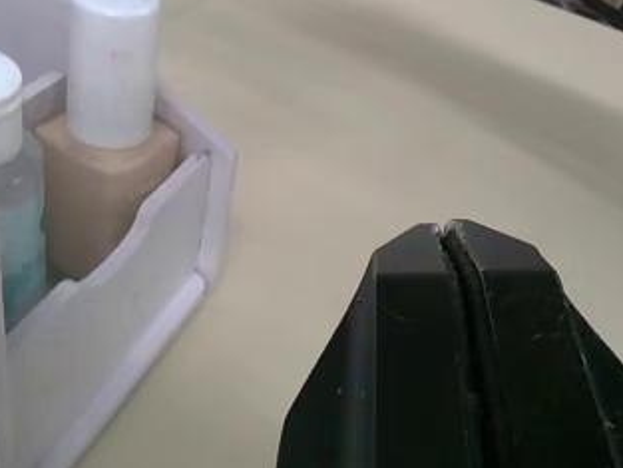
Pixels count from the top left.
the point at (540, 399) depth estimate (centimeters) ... 6.3
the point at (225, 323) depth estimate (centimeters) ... 29.4
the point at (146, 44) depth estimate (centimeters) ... 22.5
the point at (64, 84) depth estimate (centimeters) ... 22.8
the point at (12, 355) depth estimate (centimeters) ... 18.7
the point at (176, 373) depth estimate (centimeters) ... 27.3
